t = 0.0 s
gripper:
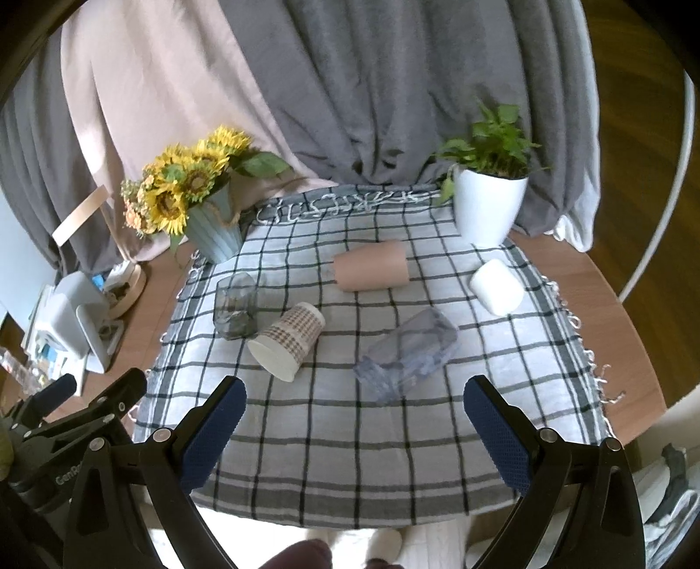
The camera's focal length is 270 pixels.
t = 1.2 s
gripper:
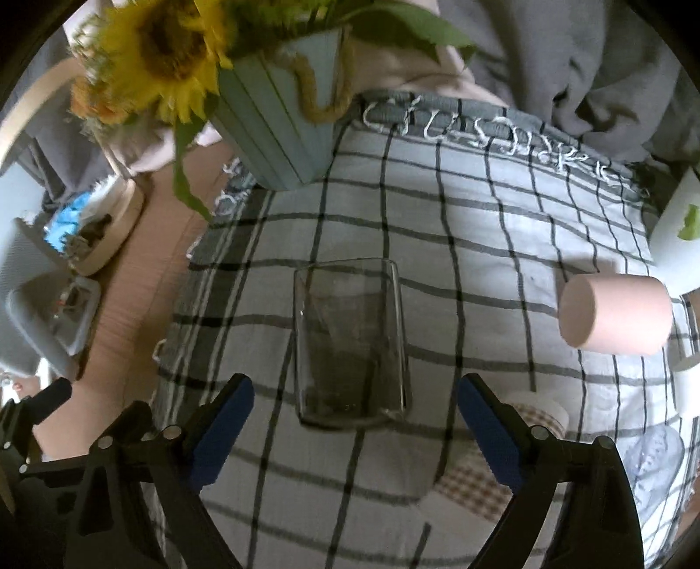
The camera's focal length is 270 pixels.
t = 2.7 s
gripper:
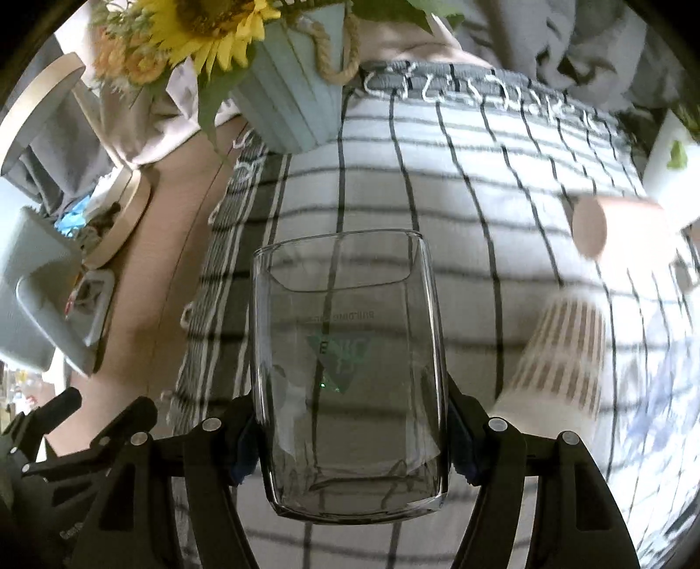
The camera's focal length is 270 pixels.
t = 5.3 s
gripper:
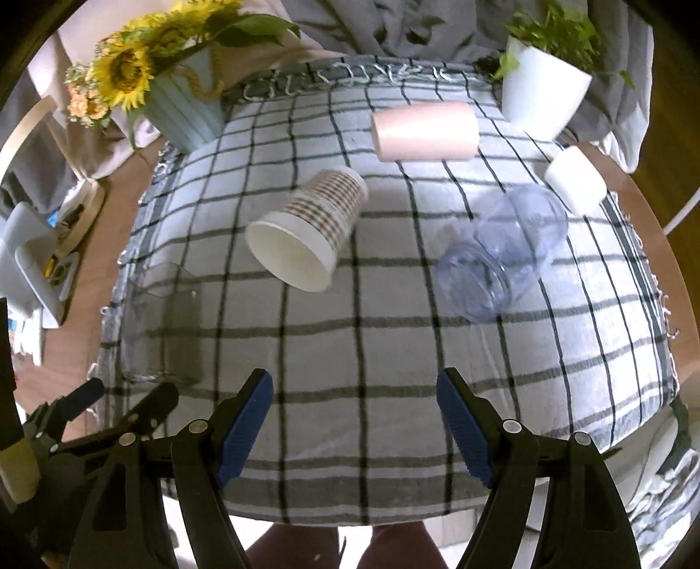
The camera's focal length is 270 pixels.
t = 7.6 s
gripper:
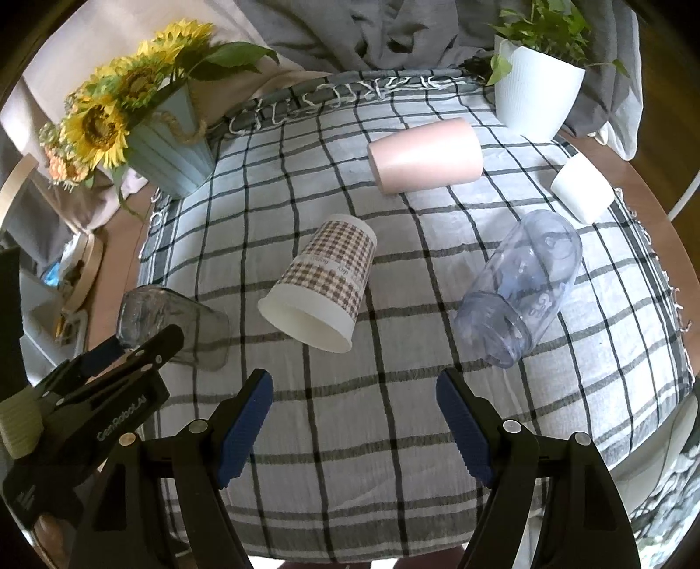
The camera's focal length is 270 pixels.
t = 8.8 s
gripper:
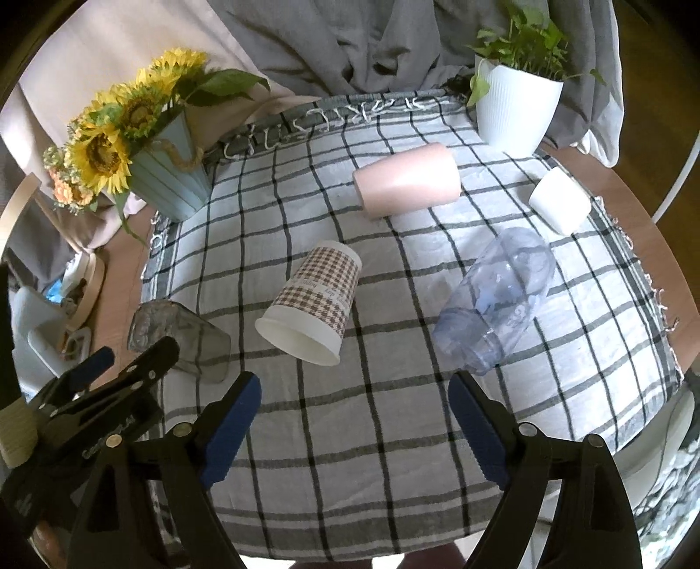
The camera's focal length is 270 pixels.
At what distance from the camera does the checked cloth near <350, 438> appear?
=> 202 mm
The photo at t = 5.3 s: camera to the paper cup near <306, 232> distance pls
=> 163 mm
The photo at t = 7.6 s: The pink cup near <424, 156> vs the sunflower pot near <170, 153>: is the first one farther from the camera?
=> no
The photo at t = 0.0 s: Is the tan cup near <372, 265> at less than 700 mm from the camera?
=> yes
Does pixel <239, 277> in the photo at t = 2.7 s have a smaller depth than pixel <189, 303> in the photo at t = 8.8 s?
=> yes
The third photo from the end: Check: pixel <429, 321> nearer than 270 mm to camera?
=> yes
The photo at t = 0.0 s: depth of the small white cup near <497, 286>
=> 336 mm
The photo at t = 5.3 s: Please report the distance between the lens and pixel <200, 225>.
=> 256 mm
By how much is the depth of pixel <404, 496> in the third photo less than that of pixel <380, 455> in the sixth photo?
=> 124 mm
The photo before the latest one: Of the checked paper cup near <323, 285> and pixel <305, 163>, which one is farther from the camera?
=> pixel <305, 163>
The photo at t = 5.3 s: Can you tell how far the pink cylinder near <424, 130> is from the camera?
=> 223 mm
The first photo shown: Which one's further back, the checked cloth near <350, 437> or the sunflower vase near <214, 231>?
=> the sunflower vase
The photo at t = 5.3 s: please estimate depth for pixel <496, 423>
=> 72 mm
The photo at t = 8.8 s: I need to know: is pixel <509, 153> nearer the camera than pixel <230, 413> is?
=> no
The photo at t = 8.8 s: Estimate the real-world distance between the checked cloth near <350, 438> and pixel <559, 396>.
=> 194 mm
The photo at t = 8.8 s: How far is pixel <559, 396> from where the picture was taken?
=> 182 mm
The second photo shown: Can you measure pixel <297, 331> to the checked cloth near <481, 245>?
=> 170 mm
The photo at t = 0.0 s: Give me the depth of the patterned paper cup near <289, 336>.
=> 318 mm
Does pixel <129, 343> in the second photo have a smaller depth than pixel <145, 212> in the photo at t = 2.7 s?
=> yes
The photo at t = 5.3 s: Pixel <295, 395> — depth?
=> 186 mm
